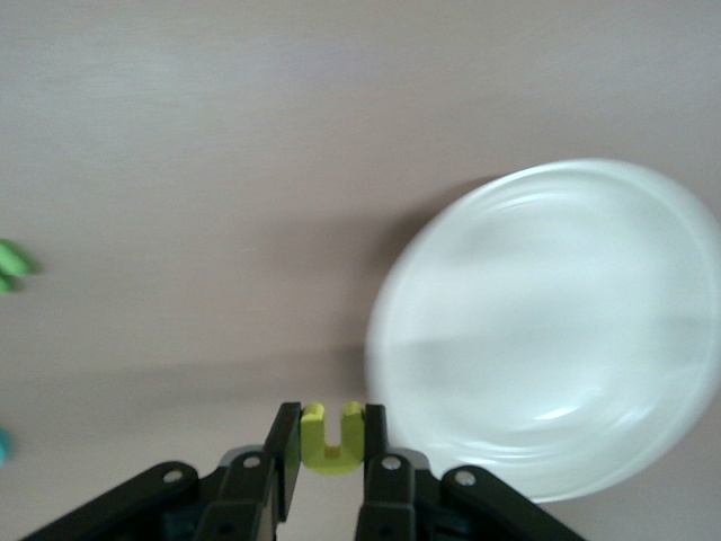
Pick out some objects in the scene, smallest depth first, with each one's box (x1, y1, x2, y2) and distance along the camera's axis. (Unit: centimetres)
1. green plastic object: [0, 239, 34, 293]; 21.5 cm
2. white bowl: [367, 160, 721, 502]; 25.5 cm

